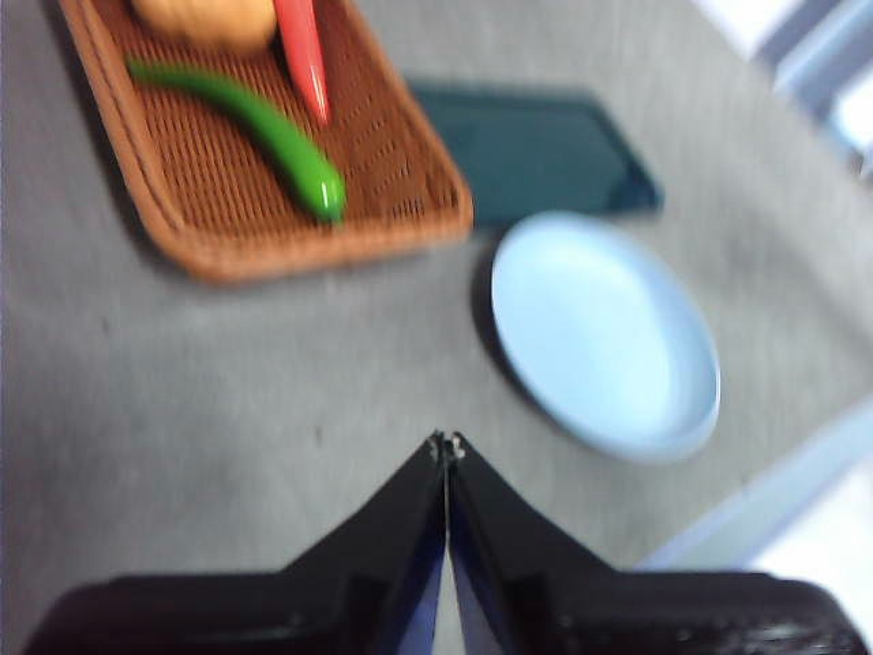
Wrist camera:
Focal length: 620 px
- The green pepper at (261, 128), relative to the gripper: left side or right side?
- That's left.
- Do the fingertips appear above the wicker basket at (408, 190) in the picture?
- No.
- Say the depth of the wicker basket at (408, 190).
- It's roughly 41.3cm from the lens.
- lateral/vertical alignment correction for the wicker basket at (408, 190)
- Just 2.5cm left and 1.4cm up.
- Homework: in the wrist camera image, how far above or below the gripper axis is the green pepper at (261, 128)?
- Offset is 5.3cm up.
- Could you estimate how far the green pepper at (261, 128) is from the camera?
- Estimated at 38.7cm.
